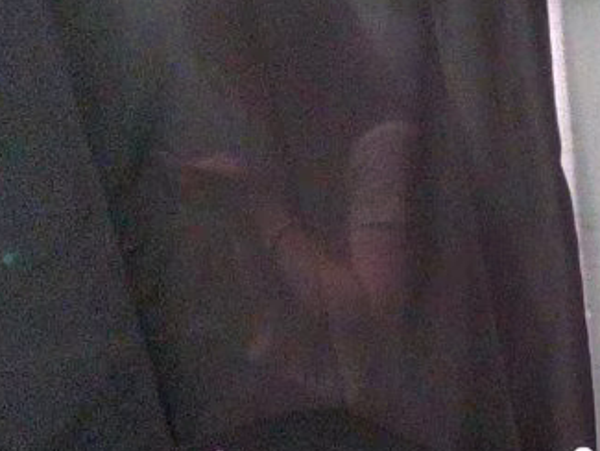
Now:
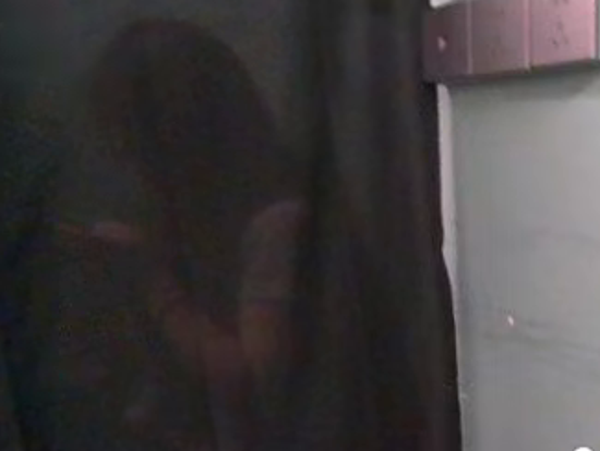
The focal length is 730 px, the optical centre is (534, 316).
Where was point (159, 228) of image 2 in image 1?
[268, 150]
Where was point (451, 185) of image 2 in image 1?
[564, 88]
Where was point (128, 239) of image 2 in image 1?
[239, 163]
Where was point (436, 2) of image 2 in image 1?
out of view
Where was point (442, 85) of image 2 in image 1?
out of view
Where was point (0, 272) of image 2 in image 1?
[119, 202]
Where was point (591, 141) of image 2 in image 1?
out of view
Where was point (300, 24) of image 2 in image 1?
out of view
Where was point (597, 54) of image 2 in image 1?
out of view
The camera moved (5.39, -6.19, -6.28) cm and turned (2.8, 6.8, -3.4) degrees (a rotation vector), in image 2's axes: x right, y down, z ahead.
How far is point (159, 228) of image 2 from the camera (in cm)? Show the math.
Same point in image 1: (268, 150)
Lens distortion: small
Corrected for the turn = (268, 150) rotated by (-2.8, -6.8, 3.4) degrees = (178, 161)
Parallax in y = 161 − 228 = -67 px
Pixels from centre = 161 − 316 = -155 px
Depth = (focal length × move down − pixels from centre × move ahead) / parallax = (730 × (-6.19) − (-155) × (-6.28)) / (-67) = (-4518.7 − 973.4) / (-67) = -5492.1 / (-67) = 82.0 cm
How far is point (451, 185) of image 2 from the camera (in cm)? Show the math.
Same point in image 1: (564, 88)
Lens distortion: small
Corrected for the turn = (564, 88) rotated by (-2.8, -6.8, 3.4) degrees = (490, 126)
Parallax in y = 126 − 185 = -59 px
Pixels from centre = 126 − 316 = -190 px
Depth = (focal length × move down − pixels from centre × move ahead) / parallax = (730 × (-6.19) − (-190) × (-6.28)) / (-59) = (-4518.7 − 1193.2) / (-59) = -5711.9 / (-59) = 96.8 cm
